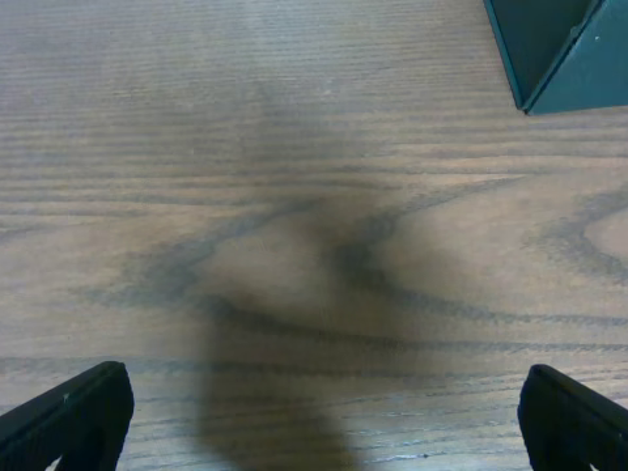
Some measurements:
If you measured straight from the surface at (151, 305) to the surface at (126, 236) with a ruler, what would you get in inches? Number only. 1.5
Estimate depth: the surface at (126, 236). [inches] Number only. 8.5
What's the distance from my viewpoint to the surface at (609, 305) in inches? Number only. 7.7
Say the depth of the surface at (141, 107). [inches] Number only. 9.5
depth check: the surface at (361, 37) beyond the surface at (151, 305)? Yes.
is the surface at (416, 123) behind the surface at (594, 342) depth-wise Yes.
